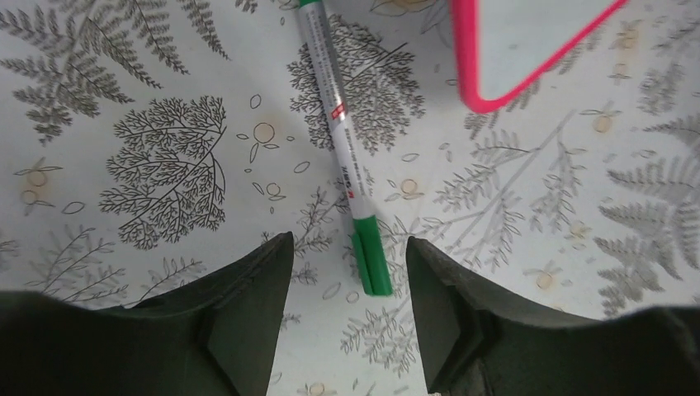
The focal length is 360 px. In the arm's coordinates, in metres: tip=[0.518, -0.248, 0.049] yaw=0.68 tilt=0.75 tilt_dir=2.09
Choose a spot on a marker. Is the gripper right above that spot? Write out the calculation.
Marker: pixel (372, 268)
Going straight down, the gripper lands at: (340, 234)
Offset right in the picture ≈ 0.015 m
Offset up in the picture ≈ -0.016 m
Picture right, in the arm's axes = (cos(yaw), sin(yaw)) = (cos(0.68), sin(0.68)) = (0.778, 0.629)
Picture up, in the arm's axes = (-sin(yaw), cos(yaw)) = (-0.629, 0.778)
Move = offset right × picture right + offset up × picture up = 0.015 × (0.778, 0.629) + (-0.016) × (-0.629, 0.778) = (0.022, -0.003) m
New position = tip + move = (0.518, -0.248) + (0.022, -0.003) = (0.540, -0.251) m
Distance to move = √(0.022² + (-0.003)²) = 0.022 m
Lined up (within 0.02 m)? 0.022 ≥ 0.02, so no
